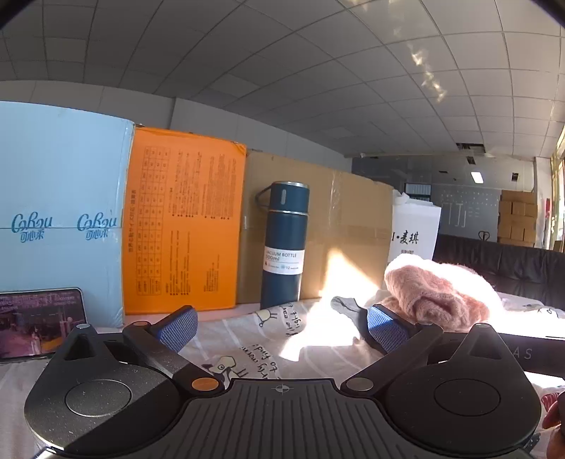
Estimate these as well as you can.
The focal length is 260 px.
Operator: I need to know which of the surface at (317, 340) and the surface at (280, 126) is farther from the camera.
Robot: The surface at (280, 126)
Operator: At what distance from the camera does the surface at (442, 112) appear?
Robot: Roughly 2.79 metres
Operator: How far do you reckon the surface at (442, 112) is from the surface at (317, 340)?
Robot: Roughly 3.78 metres
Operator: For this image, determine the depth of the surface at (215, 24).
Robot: Roughly 1.70 metres
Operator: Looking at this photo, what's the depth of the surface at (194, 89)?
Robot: Roughly 3.06 metres
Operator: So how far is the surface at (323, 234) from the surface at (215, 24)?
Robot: Roughly 2.38 metres
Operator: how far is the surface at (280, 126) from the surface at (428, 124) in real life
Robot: Roughly 2.57 metres
